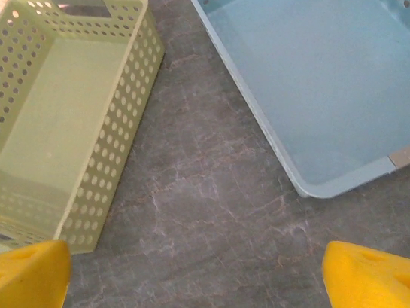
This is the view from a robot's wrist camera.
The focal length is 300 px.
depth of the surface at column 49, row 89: 408 millimeters
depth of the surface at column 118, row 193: 341 millimeters
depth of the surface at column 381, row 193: 282 millimeters
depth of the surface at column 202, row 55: 372 millimeters
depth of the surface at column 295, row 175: 223 millimeters
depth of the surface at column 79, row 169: 359 millimeters
